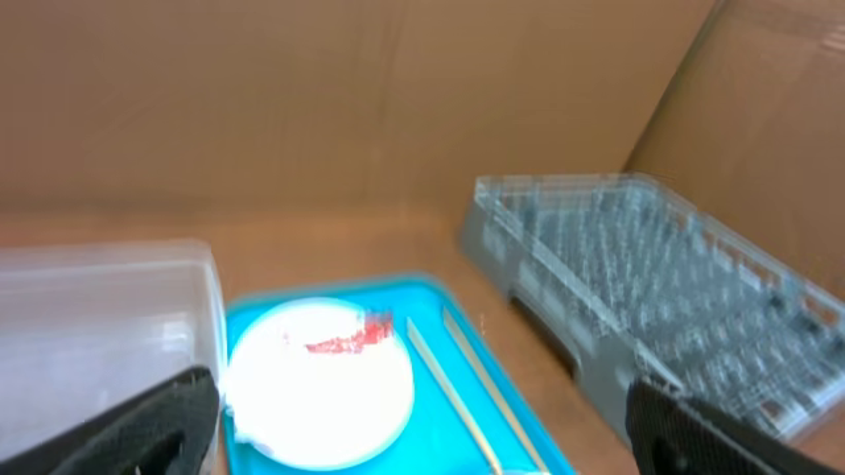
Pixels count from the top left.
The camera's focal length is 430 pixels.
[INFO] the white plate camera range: 16.8 inches.
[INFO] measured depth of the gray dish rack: 29.0 inches.
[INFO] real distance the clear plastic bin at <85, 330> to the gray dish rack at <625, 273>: 29.6 inches.
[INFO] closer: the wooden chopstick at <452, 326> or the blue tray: The blue tray.
